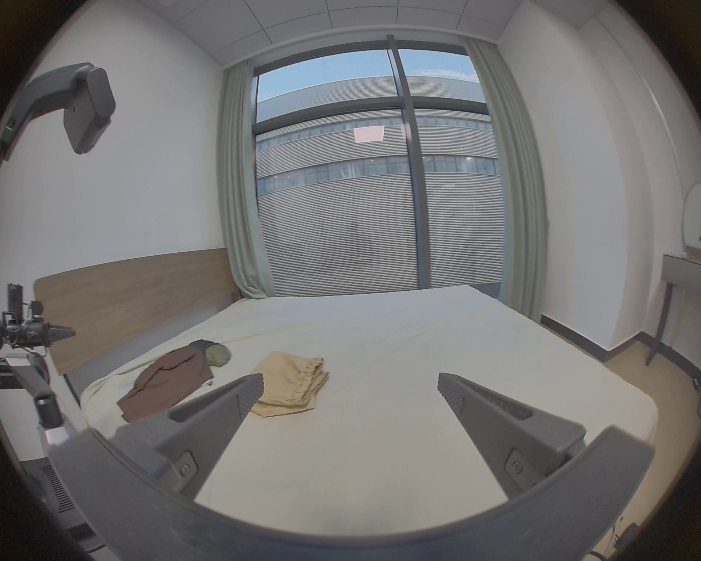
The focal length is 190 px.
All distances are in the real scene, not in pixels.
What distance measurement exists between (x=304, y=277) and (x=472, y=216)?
151.8cm

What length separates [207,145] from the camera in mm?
1196

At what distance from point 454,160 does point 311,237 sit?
4.499 ft

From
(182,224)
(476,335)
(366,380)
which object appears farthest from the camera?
(182,224)

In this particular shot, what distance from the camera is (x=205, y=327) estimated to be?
964 millimetres

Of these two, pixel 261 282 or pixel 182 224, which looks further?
pixel 261 282

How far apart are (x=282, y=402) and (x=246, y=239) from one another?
1.39m

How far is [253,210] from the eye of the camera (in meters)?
1.41

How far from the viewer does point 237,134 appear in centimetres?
125.5

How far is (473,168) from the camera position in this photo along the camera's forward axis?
1248mm

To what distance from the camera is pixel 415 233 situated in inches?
58.54

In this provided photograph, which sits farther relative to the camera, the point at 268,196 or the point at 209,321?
the point at 268,196

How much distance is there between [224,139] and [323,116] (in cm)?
90.1

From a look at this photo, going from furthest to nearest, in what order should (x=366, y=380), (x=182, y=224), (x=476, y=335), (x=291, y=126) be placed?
(x=291, y=126)
(x=182, y=224)
(x=476, y=335)
(x=366, y=380)

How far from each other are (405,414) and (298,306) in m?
1.03

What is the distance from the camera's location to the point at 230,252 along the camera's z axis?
4.631 feet

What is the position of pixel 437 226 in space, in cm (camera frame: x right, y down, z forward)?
(69.6, -43.0, 137.7)

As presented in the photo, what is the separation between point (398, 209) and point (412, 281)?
2.023 ft

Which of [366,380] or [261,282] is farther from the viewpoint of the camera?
[261,282]

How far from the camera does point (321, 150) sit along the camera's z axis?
4.687 ft

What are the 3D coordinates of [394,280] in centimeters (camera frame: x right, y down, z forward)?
(38.4, -0.7, 160.3)

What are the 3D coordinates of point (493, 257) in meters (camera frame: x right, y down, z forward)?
(1.213, -0.203, 1.353)

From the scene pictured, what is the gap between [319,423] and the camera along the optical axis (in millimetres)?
386
